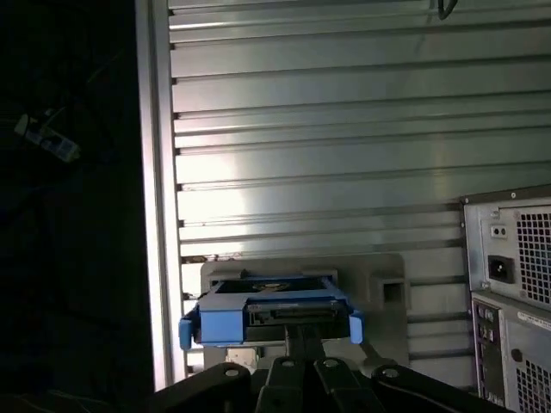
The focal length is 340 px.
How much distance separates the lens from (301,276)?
345 mm

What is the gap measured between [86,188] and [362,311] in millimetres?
1154

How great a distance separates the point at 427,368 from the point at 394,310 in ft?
0.24

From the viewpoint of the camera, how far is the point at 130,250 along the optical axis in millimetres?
1200

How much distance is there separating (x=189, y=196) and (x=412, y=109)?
0.27 m

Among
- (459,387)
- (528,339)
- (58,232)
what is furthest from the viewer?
(58,232)

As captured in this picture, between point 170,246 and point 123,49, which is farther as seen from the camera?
point 123,49

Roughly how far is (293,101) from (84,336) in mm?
1209

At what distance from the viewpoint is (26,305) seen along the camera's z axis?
1189mm

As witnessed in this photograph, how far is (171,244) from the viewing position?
1.222ft

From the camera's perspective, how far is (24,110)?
120.7cm

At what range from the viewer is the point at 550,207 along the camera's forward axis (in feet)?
0.87

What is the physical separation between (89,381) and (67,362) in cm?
10.4

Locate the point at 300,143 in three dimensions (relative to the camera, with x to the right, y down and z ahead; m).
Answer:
(0.028, -0.075, 0.376)

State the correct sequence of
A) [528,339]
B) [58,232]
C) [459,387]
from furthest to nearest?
[58,232] → [459,387] → [528,339]

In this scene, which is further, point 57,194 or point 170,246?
point 57,194

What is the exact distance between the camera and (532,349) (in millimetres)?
276

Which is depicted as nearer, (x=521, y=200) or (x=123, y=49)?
(x=521, y=200)

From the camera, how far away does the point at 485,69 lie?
0.38 metres

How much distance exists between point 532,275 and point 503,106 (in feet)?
0.65

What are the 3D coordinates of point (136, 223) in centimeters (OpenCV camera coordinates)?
(-49.3, 4.4, 120.4)

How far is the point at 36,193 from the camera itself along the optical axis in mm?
1198

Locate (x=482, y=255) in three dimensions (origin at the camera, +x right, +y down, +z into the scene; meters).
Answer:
(0.216, 0.047, 0.352)
